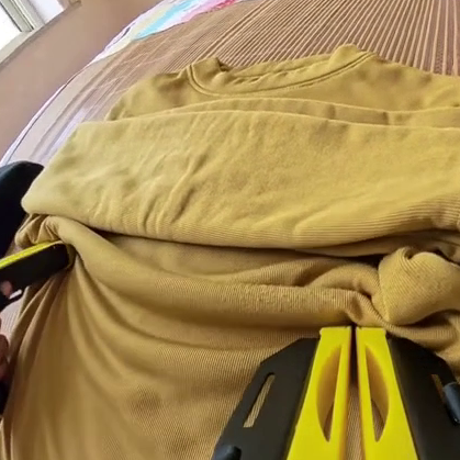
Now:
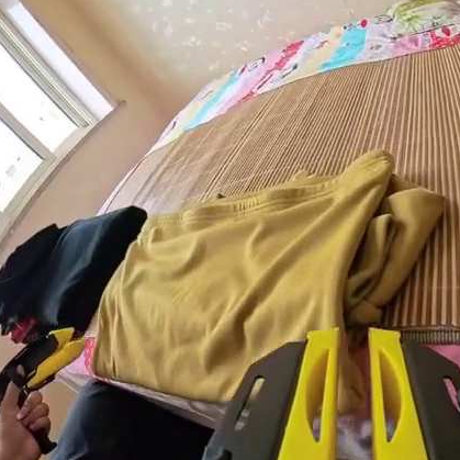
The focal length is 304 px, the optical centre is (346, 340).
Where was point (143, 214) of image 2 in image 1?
[35, 167]
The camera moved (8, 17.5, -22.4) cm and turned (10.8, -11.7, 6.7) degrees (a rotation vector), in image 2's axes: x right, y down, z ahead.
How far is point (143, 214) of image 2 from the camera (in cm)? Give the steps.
Same point in image 1: (35, 167)
Lens distortion: too large to triangulate
Depth: about 64.4 cm
